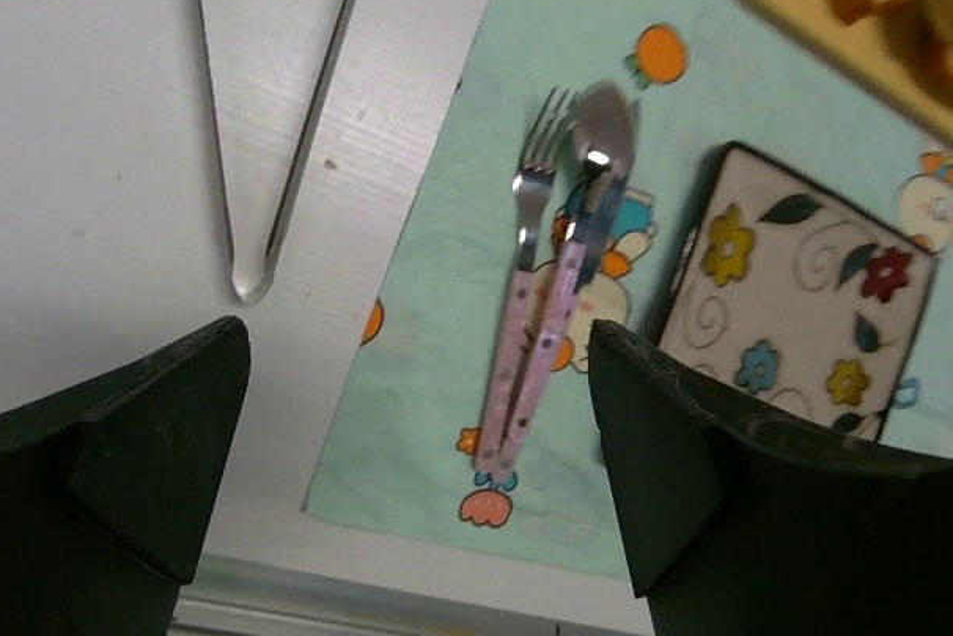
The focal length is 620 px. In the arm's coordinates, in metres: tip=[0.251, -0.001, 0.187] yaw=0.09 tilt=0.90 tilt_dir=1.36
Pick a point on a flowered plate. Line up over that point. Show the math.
Flowered plate: pixel (801, 298)
Where the gripper would land: (307, 283)
Offset right in the image ≈ 0.320 m
Offset up in the image ≈ -0.016 m
Image right, in the arm's axes = (cos(yaw), sin(yaw)) = (cos(0.09), sin(0.09)) = (0.996, 0.090)
Image up, in the arm's axes = (-sin(yaw), cos(yaw)) = (-0.090, 0.996)
Move = offset right * image right + offset up * image up = 0.320 * (0.996, 0.090) + (-0.016) * (-0.090, 0.996) = (0.320, 0.013) m
Target = tip + move = (0.251, -0.001) + (0.320, 0.013) = (0.571, 0.012) m
Length of the move = sqrt(0.320^2 + 0.013^2) = 0.320 m
Lined up before the move (within 0.02 m)? 0.320 >= 0.02, so no
